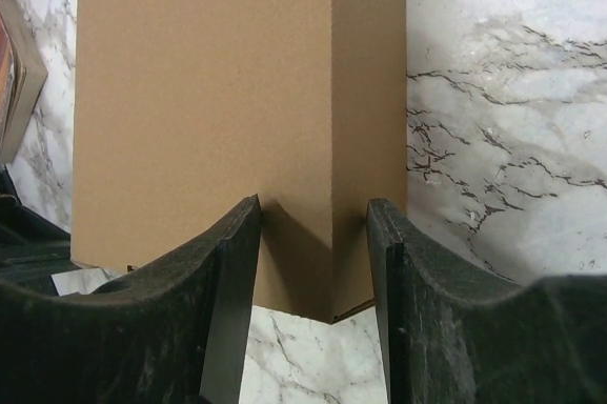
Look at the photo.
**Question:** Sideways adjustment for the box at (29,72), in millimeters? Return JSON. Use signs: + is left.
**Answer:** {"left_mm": 292}

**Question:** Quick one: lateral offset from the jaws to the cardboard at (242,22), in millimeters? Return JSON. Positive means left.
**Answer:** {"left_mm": 28}

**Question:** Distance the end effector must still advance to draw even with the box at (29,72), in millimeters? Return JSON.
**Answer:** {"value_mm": 245}

